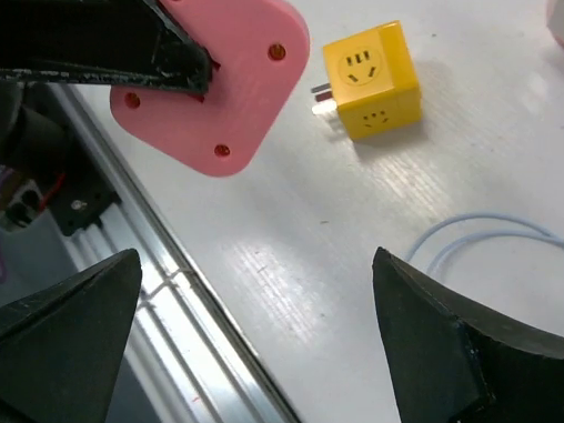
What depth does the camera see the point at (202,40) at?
0.134 metres
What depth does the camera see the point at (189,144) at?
0.152 metres
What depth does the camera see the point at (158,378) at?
0.371 metres
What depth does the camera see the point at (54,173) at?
0.445 metres
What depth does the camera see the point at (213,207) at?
0.395 metres
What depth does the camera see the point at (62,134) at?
0.443 metres
